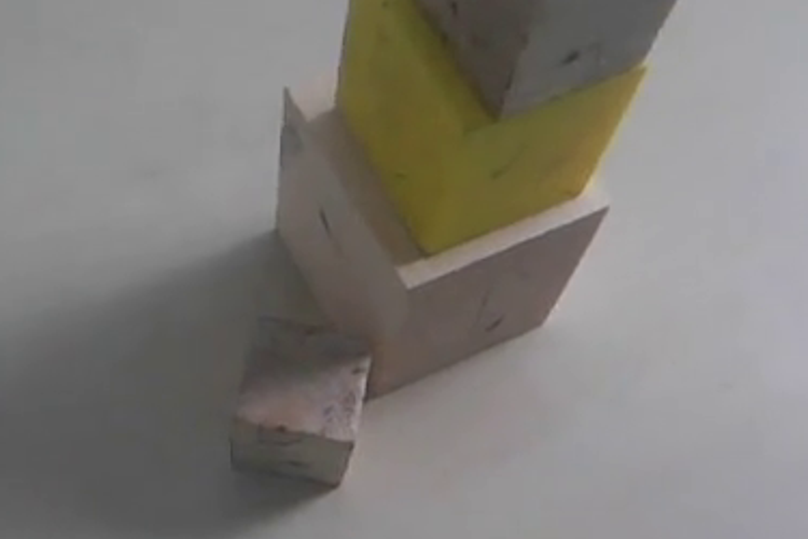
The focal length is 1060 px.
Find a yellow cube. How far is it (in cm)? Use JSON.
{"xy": [466, 173], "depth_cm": 29.1}
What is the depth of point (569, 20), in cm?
24.9
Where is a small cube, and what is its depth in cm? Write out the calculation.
Location: (304, 384)
Edges: (285, 474), (315, 326)
Size in pixels = √((315 - 285)² + (474 - 326)²) = 151 px
Physical size ≈ 5.1 cm
Depth = focal length × physical size / size in pixels = 1060 × 5.1 / 151 = 35.8 cm
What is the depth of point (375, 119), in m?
0.313
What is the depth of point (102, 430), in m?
0.363
